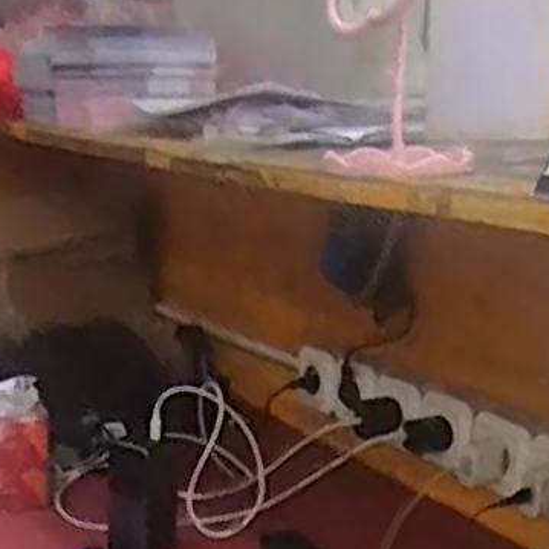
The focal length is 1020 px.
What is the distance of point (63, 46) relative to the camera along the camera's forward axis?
1066mm

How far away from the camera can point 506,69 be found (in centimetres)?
80.6

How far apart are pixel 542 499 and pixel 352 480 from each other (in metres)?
0.20

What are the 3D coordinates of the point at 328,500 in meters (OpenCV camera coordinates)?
(0.055, 0.232, 1.039)

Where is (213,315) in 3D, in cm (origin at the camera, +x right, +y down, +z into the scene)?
(-9.5, 6.4, 158.9)

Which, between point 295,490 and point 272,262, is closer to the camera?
point 295,490

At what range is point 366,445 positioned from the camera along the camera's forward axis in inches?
41.63

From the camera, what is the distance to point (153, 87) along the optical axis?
1038mm

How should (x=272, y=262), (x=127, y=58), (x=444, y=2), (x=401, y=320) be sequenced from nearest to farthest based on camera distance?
(x=444, y=2)
(x=127, y=58)
(x=401, y=320)
(x=272, y=262)

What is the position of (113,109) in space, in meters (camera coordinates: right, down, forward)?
(-0.161, -0.165, 1.030)

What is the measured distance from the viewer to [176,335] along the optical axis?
1.50m

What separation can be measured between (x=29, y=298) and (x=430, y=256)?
0.76m

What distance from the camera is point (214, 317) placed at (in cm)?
159.3

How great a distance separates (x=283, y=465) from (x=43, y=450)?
26.3 cm

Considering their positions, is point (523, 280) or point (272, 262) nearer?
point (523, 280)

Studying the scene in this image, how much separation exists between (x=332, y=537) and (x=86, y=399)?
1.199 feet

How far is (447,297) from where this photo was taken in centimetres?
113.2

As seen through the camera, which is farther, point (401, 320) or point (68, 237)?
point (68, 237)

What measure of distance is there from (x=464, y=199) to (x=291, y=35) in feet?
2.23

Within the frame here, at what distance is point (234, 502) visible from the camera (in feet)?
3.58

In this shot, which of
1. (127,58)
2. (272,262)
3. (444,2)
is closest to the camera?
(444,2)

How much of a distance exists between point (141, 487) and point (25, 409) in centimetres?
18.9

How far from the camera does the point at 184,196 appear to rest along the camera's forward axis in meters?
1.52
